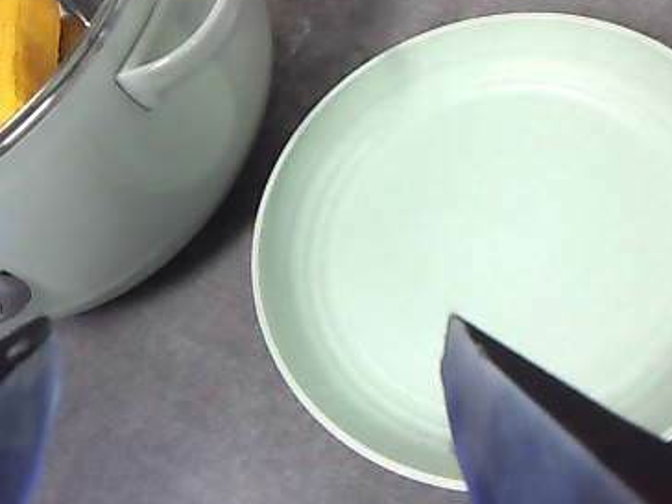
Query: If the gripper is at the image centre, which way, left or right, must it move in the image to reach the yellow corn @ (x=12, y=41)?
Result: Left.
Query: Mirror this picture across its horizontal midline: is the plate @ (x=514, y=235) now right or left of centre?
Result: Right.
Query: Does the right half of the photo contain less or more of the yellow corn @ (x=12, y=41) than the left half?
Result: Less.
